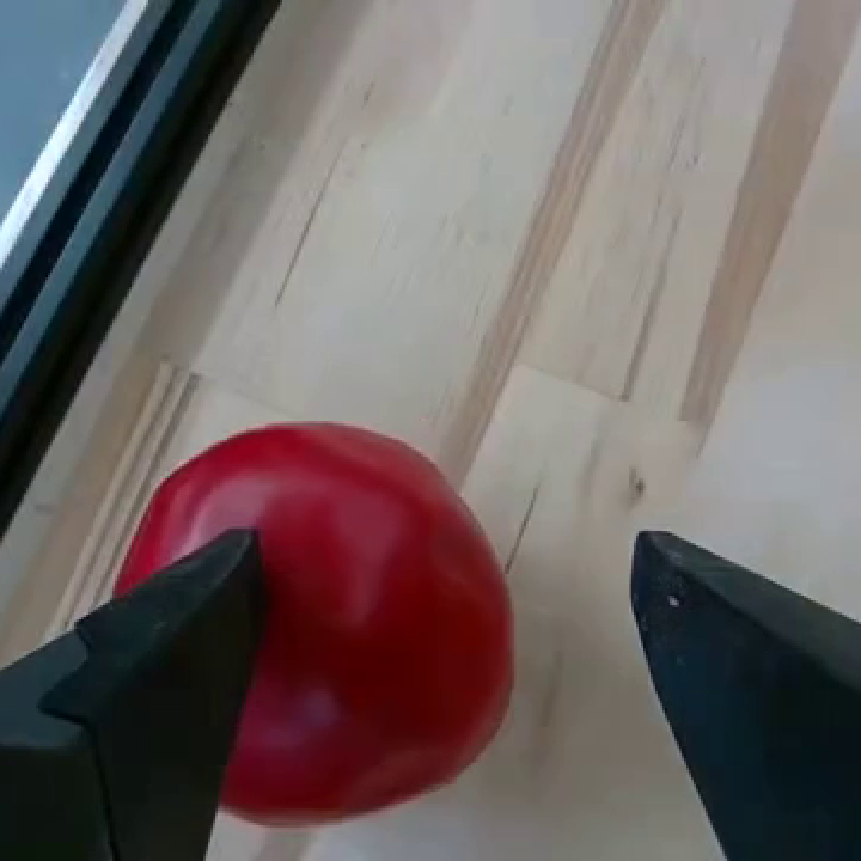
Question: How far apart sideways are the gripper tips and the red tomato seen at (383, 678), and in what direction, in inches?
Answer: 0.4 inches left

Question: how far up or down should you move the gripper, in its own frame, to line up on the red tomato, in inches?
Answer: 0.6 inches down

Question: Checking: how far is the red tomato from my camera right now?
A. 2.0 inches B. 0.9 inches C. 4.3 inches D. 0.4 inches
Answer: C.

